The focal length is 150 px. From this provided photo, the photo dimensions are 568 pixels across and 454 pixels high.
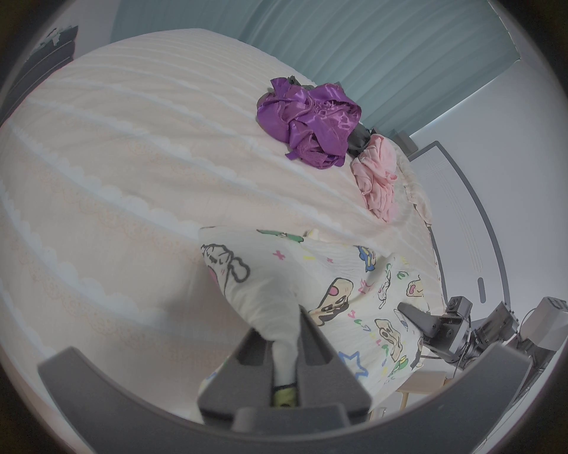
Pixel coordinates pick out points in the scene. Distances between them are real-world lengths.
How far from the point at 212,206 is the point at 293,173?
13.5cm

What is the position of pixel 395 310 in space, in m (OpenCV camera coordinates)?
(0.140, 0.103, 0.149)

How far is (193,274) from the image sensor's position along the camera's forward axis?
108 millimetres

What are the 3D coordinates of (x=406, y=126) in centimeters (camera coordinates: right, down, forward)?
(131.6, -107.7, 116.5)

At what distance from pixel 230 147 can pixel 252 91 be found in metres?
0.229

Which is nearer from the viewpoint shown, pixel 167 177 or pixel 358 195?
pixel 167 177

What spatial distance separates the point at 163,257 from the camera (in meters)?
0.100

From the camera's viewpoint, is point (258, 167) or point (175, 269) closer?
point (175, 269)

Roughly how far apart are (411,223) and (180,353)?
768mm

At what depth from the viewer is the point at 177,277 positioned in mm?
100

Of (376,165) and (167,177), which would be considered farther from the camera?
(376,165)

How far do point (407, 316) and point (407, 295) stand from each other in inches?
1.08

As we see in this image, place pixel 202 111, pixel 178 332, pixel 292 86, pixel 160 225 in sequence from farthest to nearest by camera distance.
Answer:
pixel 292 86, pixel 202 111, pixel 160 225, pixel 178 332

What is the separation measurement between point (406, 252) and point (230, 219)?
1.580 feet

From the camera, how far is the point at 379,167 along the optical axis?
0.988ft

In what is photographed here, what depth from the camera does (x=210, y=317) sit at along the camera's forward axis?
0.333ft

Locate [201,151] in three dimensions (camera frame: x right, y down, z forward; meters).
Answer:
(-0.093, -0.087, 0.152)

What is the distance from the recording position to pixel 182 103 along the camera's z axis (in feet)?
0.524

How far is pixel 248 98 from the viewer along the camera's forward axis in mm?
252

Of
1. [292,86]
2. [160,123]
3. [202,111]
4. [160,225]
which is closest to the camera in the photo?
[160,225]

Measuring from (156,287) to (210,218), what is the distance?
2.91 inches

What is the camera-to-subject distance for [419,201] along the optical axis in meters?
0.729

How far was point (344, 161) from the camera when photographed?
35.7cm
